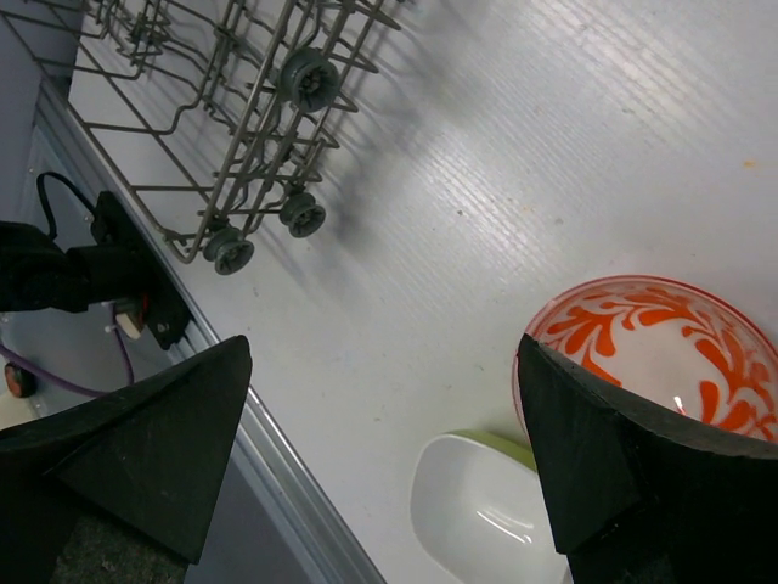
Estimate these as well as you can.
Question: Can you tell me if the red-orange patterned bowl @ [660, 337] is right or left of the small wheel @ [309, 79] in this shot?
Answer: right

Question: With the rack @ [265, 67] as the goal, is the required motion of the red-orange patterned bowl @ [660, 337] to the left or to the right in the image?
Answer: left

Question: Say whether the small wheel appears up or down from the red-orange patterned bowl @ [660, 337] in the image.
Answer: up

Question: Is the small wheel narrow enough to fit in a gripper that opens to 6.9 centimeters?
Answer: Yes.

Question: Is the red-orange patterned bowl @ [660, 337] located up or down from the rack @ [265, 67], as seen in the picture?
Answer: down

